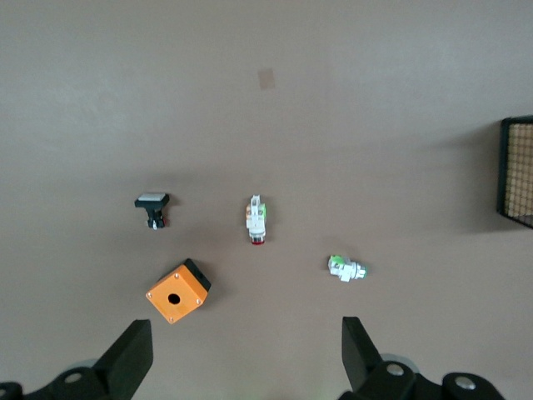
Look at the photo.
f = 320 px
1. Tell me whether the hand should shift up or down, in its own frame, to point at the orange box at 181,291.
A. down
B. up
A
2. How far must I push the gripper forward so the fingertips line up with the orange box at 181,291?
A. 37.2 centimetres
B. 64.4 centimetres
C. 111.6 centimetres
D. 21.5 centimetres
A
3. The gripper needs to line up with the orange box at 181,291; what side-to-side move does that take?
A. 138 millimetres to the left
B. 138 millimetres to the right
A
